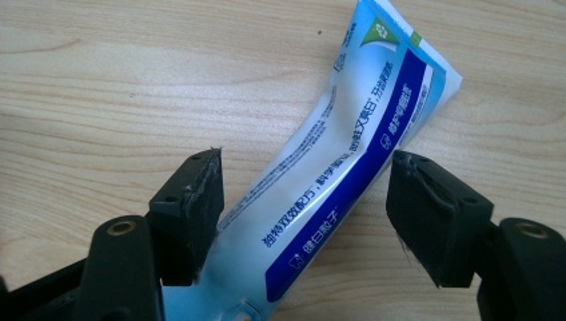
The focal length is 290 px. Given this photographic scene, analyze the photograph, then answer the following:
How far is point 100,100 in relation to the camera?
13.8cm

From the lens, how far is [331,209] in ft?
0.329

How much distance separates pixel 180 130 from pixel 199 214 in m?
0.069

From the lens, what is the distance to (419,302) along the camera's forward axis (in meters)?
0.116

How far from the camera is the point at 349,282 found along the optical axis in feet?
0.388

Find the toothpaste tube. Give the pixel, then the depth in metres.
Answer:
(347, 154), 0.105 metres

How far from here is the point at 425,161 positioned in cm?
8.7

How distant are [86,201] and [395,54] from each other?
14.0 centimetres

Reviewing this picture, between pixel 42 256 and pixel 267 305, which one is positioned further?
pixel 42 256

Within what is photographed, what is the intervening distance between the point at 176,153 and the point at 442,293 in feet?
0.418

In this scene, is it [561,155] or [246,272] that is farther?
[561,155]

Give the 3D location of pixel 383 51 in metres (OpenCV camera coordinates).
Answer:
(0.034, -0.037, 0.098)

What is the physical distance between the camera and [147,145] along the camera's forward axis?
13.3 centimetres

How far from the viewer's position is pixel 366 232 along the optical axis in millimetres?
122

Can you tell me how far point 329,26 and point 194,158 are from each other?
0.319 ft

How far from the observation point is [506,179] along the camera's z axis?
125 millimetres

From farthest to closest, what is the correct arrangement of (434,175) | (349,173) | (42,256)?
(42,256) → (349,173) → (434,175)

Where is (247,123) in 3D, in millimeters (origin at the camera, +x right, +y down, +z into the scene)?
(-16, -17, 133)
